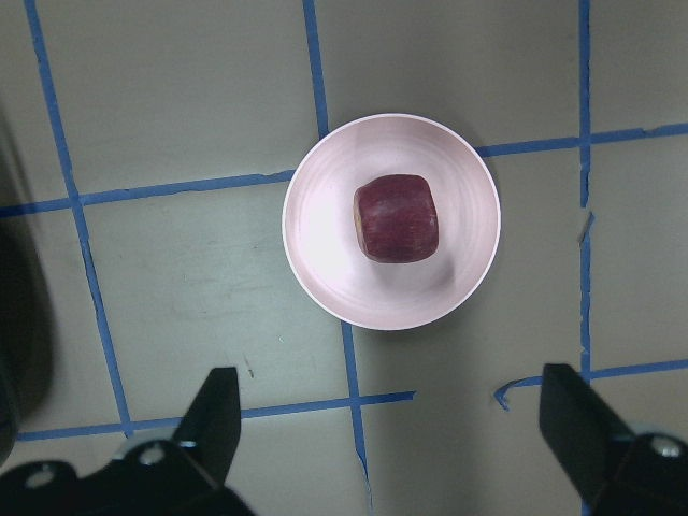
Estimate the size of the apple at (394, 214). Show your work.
Actual span ≈ 7.0 cm
Edge pixels: (389, 175), (402, 263)
Span in the image = √((402 − 389)² + (263 − 175)²) = 89 px
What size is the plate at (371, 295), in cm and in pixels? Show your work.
Actual span ≈ 19.2 cm
Edge pixels: (282, 221), (500, 221)
Span in the image = 500 − 282 = 218 px
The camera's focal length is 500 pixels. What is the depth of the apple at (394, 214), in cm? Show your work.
Depth = focal length × actual span / span in the image = 500 × 7.0 / 89 = 39.3 cm
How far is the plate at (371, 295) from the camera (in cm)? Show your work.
Depth = focal length × actual span / span in the image = 500 × 19.2 / 218 = 44.0 cm
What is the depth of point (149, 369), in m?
0.498
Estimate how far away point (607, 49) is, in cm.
44.2
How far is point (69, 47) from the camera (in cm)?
43.1
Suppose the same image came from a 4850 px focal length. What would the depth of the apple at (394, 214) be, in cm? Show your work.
Depth = focal length × actual span / span in the image = 4850 × 7.0 / 89 = 381.5 cm
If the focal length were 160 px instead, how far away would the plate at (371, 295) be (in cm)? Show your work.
Depth = focal length × actual span / span in the image = 160 × 19.2 / 218 = 14.1 cm
